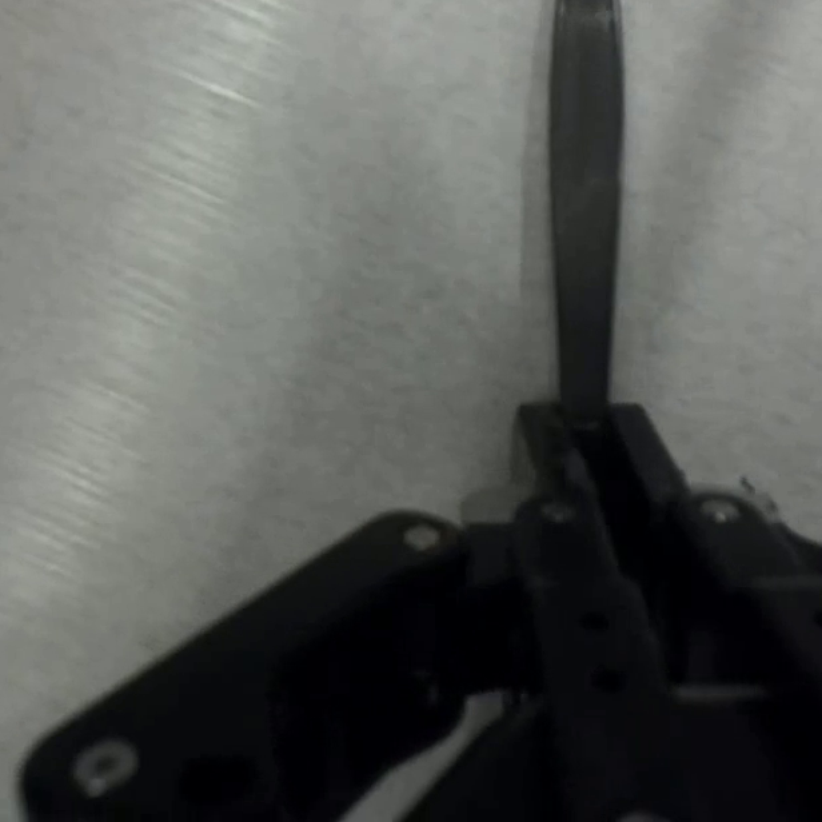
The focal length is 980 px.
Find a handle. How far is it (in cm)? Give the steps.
Pixel: (587, 156)
Edge pixels: (549, 164), (622, 164)
Size in the image = 622 - 549 = 73 px
Physical size ≈ 1.2 cm
Depth = focal length × physical size / size in the image = 980 × 1.2 / 73 = 16.1 cm
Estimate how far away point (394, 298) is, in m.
0.174
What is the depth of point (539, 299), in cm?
17.2
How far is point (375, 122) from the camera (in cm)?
17.1
